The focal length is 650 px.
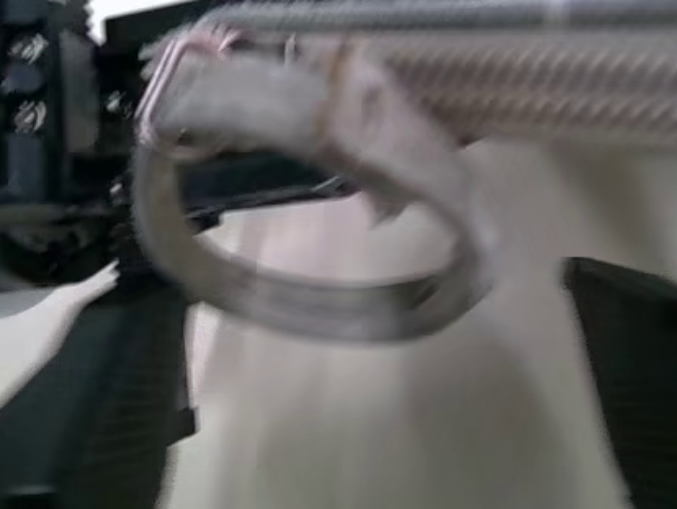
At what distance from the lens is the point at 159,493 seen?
0.268 feet

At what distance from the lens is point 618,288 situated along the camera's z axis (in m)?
0.082

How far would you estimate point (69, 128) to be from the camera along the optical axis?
98mm

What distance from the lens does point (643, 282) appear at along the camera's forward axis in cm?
8.1

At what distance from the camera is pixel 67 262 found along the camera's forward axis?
113 millimetres

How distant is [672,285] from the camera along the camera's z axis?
0.258ft

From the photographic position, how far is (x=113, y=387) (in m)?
0.067

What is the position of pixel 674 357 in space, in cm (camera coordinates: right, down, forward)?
(3.7, 1.1, 7.0)

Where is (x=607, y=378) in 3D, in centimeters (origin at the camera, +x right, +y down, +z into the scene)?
(3.6, 1.7, 8.7)

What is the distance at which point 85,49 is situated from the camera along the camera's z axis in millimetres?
105

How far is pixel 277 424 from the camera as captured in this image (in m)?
0.168
